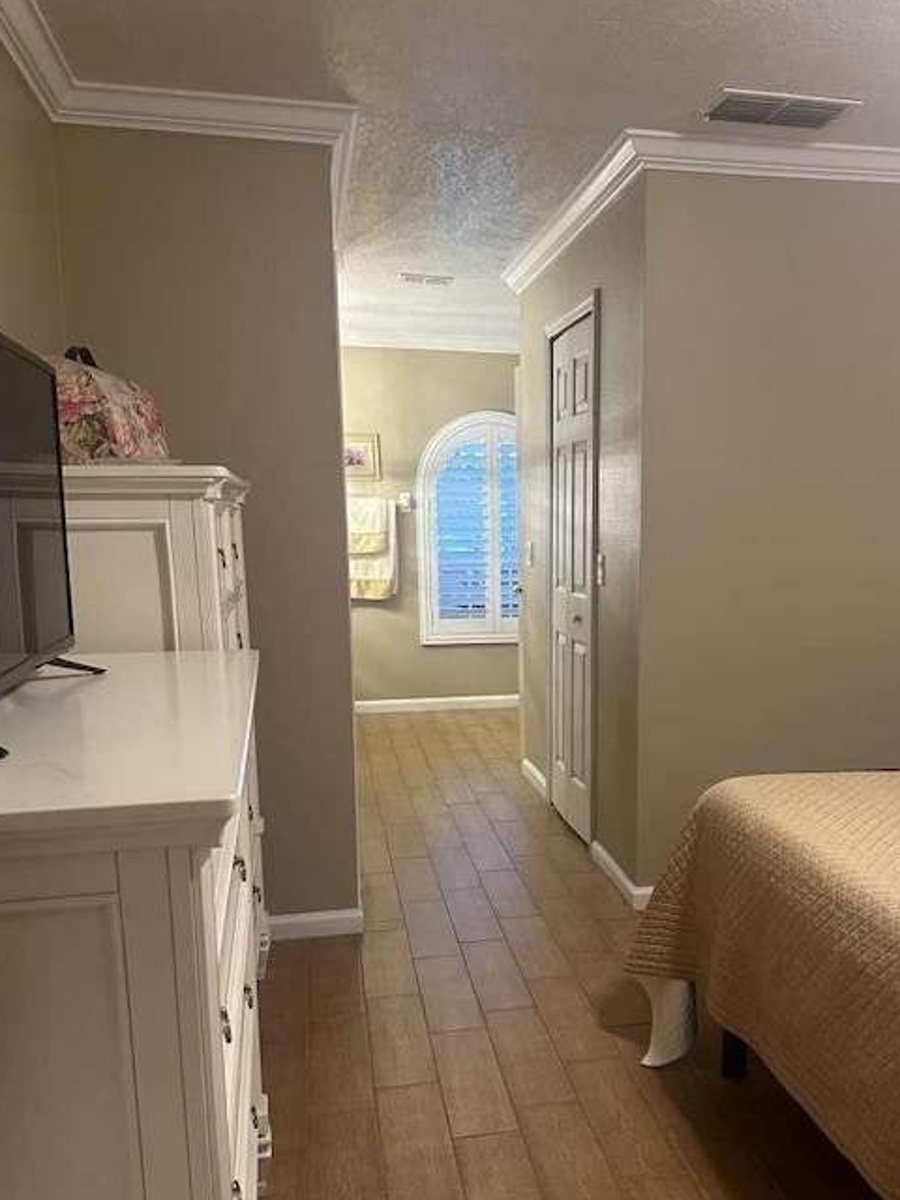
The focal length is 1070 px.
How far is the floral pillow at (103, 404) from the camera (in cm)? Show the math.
Endpoints: (57, 410), (158, 411)
Physical size ≈ 20.3 cm
Size in pixels = sqrt((158 - 57)^2 + (411 - 410)^2) = 101 px
Depth = focal length * physical size / size in pixels = 1070 * 20.3 / 101 = 215.1 cm
